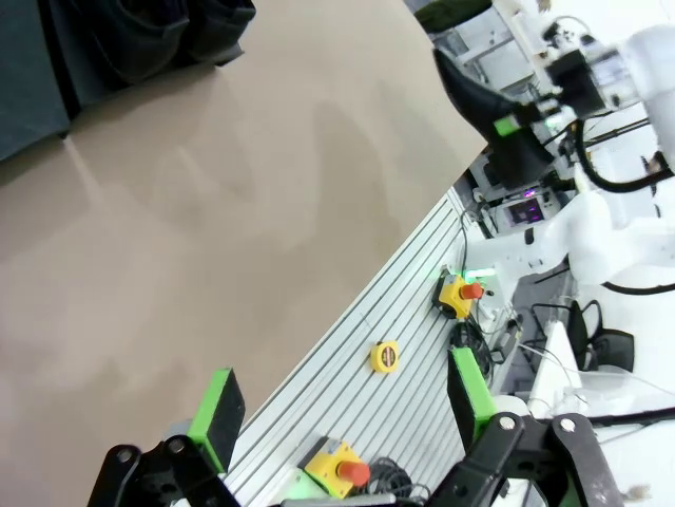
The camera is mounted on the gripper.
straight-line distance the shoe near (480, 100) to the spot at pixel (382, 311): 0.44 meters
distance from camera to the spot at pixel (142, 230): 0.36 meters
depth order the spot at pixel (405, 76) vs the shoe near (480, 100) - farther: the spot at pixel (405, 76)
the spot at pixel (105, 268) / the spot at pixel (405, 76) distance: 0.70 meters
